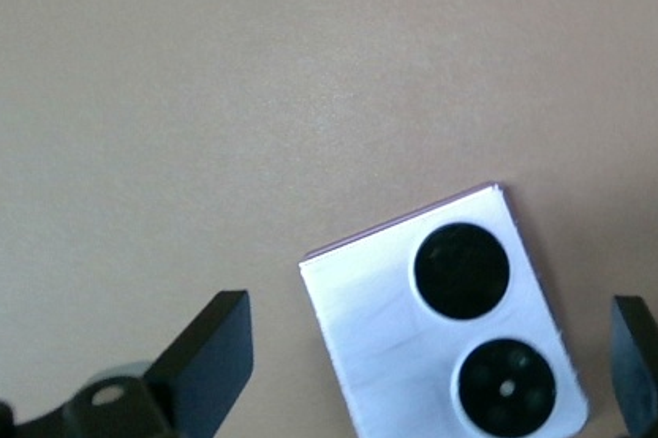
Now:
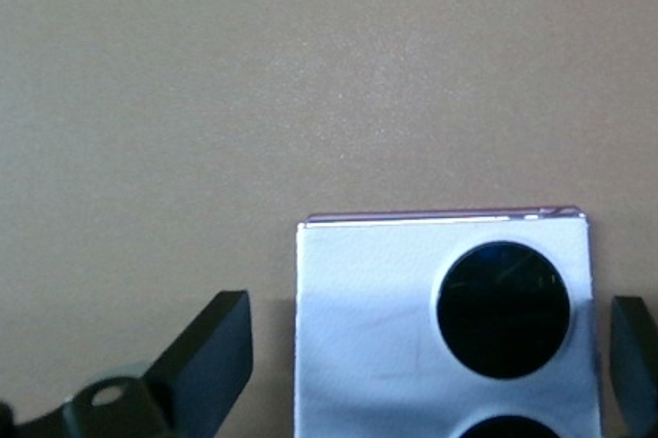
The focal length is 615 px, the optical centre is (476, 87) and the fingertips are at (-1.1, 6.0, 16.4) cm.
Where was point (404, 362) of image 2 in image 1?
[406, 331]
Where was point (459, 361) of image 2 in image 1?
[443, 315]
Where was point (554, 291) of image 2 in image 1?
[493, 245]
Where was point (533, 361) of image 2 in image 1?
[495, 298]
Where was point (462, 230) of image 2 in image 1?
[417, 225]
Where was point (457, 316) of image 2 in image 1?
[432, 284]
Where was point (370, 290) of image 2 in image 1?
[368, 294]
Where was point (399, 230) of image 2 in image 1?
[372, 242]
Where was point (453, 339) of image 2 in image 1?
[434, 300]
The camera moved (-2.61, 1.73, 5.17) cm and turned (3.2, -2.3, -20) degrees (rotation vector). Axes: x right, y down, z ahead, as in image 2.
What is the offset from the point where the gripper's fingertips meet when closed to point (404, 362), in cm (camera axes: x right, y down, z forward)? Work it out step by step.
Match in image 1: (406, 331)
Lens distortion: small
With the camera's turn undone = (406, 331) rotated by (-3.2, 2.3, 20) degrees = (343, 334)
Parallax in x = 343 - 404 = -61 px
Pixels from centre = 343 - 476 = -133 px
Depth = (focal length × move right - pixels from centre × move ahead) / parallax = (615 × (-2.61) - (-133) × 5.17) / (-61) = (-1605.15 - (-687.61)) / (-61) = -917.54 / (-61) = 15.0 cm
Right of the camera = (x - centre x) × depth / focal length = (404 - 476) × 15.0 / 615 = -1.8 cm
Down from the camera = (y - centre y) × depth / focal length = (362 - 87) × 15.0 / 615 = 6.7 cm
From the fingertips = (right, down, depth) - fingertips = (-1.8, 6.7, 15.0) - (-1.1, 6.0, 16.4) = (-0.7, 0.7, -1.4) cm
Is that point where the fingertips would close? yes
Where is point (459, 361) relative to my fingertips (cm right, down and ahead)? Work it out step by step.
Match in image 1: (443, 315)
Lens distortion: small
With the camera's turn undone = (443, 315) rotated by (-3.2, 2.3, 20) degrees = (383, 332)
Parallax in x = 383 - 459 = -76 px
Pixels from centre = 383 - 476 = -93 px
Depth = (focal length × move right - pixels from centre × move ahead) / parallax = (615 × (-2.61) - (-93) × 5.17) / (-76) = (-1605.15 - (-480.81)) / (-76) = -1124.34 / (-76) = 14.8 cm
Right of the camera = (x - centre x) × depth / focal length = (459 - 476) × 14.8 / 615 = -0.4 cm
Down from the camera = (y - centre y) × depth / focal length = (361 - 87) × 14.8 / 615 = 6.6 cm
From the fingertips = (right, down, depth) - fingertips = (-0.4, 6.6, 14.8) - (-1.1, 6.0, 16.4) = (0.7, 0.6, -1.6) cm
Is that point where the fingertips would close? yes
